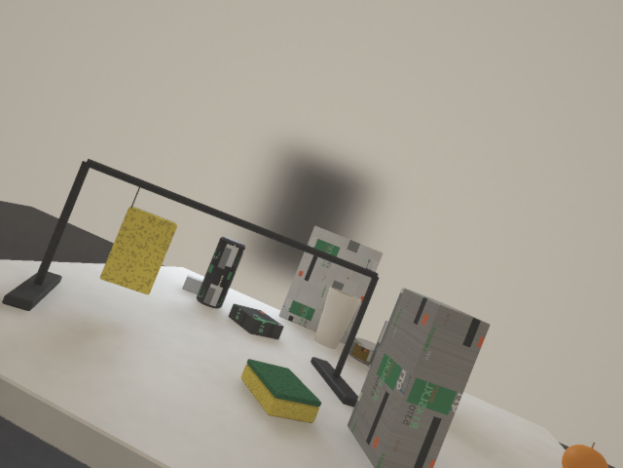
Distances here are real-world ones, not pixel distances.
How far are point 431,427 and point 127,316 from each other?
1.393ft

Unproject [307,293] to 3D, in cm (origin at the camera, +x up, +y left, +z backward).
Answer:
(-13.7, 1.0, -112.5)

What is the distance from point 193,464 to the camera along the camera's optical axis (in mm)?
379

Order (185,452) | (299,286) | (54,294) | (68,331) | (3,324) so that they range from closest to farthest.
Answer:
1. (185,452)
2. (3,324)
3. (68,331)
4. (54,294)
5. (299,286)

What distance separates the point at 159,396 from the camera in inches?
18.61

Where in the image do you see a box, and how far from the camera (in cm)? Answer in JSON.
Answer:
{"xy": [326, 276], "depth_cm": 112.2}

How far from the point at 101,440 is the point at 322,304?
76.9 centimetres

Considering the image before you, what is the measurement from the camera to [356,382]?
819mm

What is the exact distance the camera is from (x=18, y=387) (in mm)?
392

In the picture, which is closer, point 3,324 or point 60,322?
point 3,324

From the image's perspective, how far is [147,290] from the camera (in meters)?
0.661

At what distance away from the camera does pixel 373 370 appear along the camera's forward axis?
0.587m

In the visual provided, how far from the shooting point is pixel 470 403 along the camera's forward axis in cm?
102.4

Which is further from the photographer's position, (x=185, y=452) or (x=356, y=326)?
(x=356, y=326)

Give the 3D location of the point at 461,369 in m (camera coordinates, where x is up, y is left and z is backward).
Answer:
(-0.142, -0.159, -0.518)

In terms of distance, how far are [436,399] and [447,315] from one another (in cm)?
8.9

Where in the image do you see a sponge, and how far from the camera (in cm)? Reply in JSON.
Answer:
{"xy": [138, 251], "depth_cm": 65.3}

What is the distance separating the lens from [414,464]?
0.515 meters

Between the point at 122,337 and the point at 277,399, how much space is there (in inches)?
8.12

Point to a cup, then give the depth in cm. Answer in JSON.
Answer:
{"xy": [336, 317], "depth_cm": 100.0}
